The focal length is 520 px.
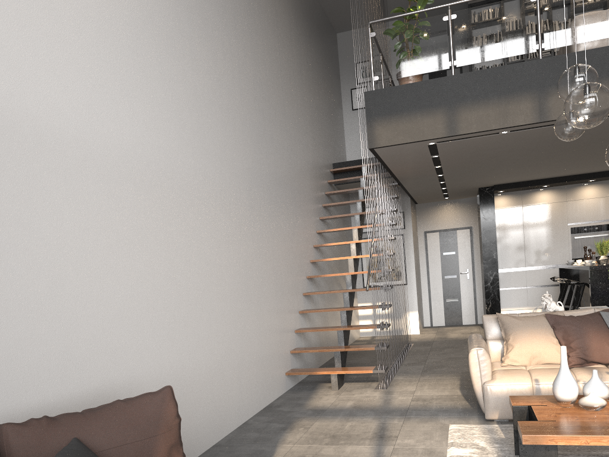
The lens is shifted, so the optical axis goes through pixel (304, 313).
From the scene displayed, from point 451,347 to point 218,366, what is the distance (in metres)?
4.84

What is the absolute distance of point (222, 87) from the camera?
4.96 m

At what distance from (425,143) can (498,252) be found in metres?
4.83

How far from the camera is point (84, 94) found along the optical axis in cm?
310

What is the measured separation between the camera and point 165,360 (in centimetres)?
374

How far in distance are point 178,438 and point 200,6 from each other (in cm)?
399

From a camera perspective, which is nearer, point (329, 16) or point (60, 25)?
point (60, 25)

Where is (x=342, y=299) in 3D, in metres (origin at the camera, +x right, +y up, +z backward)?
(0.67, 0.25, -9.21)

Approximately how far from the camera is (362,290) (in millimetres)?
6753

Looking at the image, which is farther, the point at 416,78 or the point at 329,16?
the point at 329,16

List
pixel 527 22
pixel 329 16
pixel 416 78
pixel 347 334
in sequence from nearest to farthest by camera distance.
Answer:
pixel 527 22 < pixel 416 78 < pixel 347 334 < pixel 329 16

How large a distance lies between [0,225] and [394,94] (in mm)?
4289

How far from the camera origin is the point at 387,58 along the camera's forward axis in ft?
18.2

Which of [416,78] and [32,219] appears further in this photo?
[416,78]

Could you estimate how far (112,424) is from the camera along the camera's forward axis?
2203mm

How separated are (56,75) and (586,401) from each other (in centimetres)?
365

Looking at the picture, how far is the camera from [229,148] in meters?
5.02

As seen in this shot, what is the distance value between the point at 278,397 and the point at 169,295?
2.40 metres

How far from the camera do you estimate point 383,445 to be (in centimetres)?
398

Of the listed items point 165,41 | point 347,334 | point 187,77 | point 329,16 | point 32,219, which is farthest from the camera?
point 329,16

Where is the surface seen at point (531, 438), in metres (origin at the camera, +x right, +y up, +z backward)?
(1.27, -0.70, -2.91)

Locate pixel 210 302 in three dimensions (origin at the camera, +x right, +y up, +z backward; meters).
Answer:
(-0.81, 0.09, -4.46)

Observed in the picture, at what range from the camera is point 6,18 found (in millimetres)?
2581
